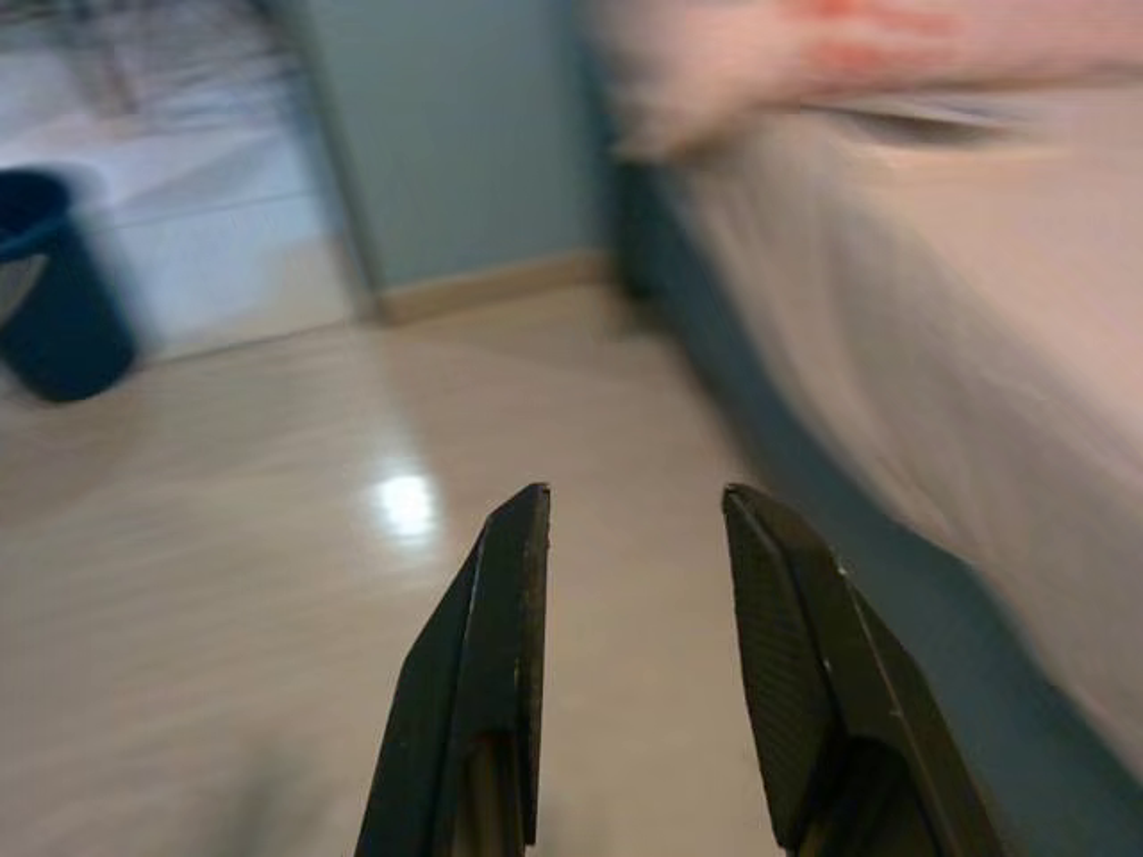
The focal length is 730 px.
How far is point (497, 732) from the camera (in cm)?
6.6
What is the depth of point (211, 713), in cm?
85.0
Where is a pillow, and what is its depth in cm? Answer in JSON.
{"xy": [795, 52], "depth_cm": 72.0}
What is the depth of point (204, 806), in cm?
80.0
